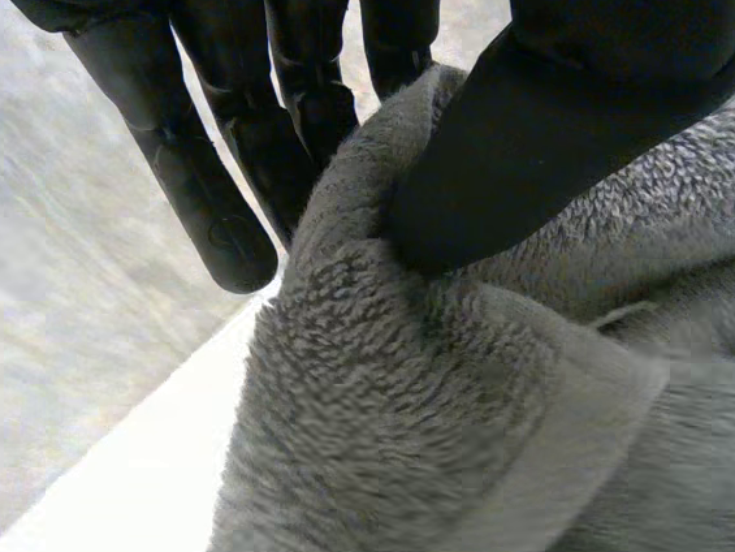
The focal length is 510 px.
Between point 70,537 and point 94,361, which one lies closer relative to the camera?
point 70,537

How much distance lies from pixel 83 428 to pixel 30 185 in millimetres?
261

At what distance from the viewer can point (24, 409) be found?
52.1 cm

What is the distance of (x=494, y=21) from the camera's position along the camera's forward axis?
92.7cm

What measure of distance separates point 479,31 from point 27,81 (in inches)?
27.52

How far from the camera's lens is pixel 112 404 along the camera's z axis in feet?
1.854

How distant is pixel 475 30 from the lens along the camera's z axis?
893mm

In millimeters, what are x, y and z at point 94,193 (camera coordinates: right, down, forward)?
(-297, -90, 560)

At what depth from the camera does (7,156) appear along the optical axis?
0.518m

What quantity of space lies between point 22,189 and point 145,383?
24.0 cm

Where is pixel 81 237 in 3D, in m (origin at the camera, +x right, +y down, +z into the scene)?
(-0.307, -0.041, 0.552)

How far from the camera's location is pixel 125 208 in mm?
577

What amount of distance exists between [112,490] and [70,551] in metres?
0.055

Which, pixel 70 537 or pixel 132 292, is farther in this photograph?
pixel 132 292

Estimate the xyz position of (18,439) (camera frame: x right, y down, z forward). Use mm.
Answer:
(-352, 165, 518)

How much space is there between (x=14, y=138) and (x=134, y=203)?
0.409 feet

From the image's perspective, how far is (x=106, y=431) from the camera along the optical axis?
0.562 meters

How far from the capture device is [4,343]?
0.513 m

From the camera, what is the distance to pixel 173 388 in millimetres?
569

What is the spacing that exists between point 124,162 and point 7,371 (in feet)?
0.815
